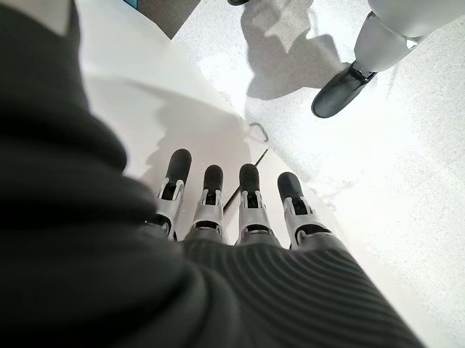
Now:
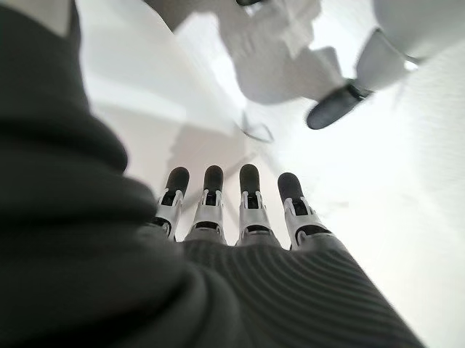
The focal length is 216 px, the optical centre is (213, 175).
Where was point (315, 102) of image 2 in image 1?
[319, 90]
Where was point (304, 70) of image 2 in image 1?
[304, 59]
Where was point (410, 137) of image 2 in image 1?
[418, 113]
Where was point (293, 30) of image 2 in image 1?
[288, 21]
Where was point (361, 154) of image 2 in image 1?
[370, 136]
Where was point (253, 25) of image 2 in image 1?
[248, 21]
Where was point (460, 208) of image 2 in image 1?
out of view
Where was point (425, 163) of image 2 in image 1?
[435, 137]
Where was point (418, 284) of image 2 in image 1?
[442, 258]
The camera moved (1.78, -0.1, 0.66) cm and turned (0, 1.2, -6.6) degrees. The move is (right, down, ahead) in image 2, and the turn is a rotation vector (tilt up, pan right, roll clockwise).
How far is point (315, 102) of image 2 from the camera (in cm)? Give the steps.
Match in image 1: (319, 90)
Lens distortion: small
Corrected for the turn = (319, 90) rotated by (0, -1.2, 6.6) degrees = (322, 103)
Shift in x = 322 - 315 = 7 px, too small to triangulate
Estimated depth ≈ 49.4 cm
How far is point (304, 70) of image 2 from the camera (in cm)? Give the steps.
Match in image 1: (304, 59)
Lens distortion: small
Corrected for the turn = (304, 59) rotated by (0, -1.2, 6.6) degrees = (311, 71)
Shift in x = 311 - 304 = 7 px, too small to triangulate
Estimated depth ≈ 48.7 cm
